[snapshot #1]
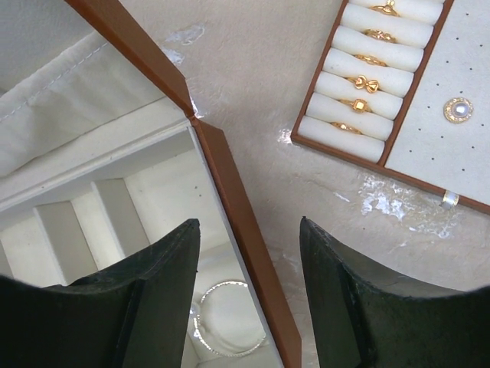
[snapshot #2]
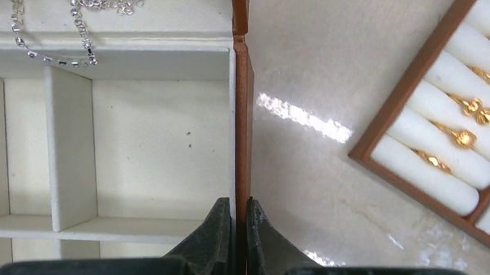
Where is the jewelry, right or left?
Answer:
Right
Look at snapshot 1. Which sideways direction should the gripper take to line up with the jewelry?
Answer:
Right
